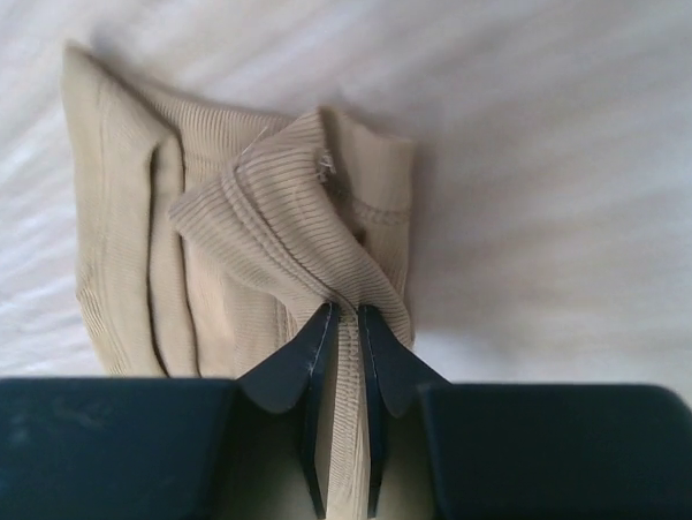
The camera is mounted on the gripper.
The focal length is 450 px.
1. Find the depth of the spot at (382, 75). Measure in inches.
4.7 in
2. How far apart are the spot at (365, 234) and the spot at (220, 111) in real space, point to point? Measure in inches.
2.5 in
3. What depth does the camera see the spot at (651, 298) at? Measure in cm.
10.9 cm
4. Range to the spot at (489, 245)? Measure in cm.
12.4 cm
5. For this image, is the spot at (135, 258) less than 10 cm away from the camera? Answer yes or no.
no
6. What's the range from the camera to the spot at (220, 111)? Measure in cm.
14.8 cm
